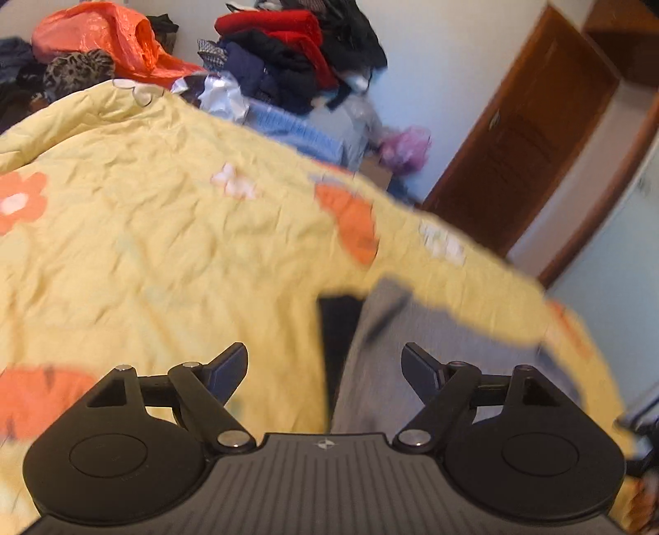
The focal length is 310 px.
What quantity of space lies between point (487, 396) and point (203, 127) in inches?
18.37

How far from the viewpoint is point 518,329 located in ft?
1.37

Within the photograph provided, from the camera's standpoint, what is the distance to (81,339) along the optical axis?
14.9 centimetres

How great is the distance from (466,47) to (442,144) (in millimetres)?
767

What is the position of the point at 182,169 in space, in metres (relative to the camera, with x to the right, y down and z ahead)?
(-0.162, -0.119, 0.309)

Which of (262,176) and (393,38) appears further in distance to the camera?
(393,38)

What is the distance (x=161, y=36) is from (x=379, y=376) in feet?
8.04

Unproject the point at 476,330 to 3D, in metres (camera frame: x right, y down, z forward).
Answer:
(0.194, 0.072, 0.359)

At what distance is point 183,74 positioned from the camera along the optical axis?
1.665 feet

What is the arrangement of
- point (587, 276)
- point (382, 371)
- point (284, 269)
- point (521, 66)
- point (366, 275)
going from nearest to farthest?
point (382, 371)
point (284, 269)
point (366, 275)
point (587, 276)
point (521, 66)

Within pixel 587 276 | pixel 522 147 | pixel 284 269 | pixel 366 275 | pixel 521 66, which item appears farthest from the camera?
pixel 522 147

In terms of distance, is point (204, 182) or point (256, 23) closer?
point (204, 182)

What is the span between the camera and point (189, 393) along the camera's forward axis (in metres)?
0.08

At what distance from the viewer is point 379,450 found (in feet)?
0.18

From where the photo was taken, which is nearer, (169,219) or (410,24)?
(169,219)

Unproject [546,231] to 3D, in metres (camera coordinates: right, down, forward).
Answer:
(1.770, -0.345, 1.989)

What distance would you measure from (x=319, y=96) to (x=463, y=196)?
133.8cm

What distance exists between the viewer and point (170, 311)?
198 millimetres

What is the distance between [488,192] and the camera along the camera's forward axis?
2.08 meters

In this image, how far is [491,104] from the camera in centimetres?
169.3

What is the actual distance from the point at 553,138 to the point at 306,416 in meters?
2.58

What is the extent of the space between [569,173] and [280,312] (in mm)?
2685

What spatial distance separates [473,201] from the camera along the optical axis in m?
2.14
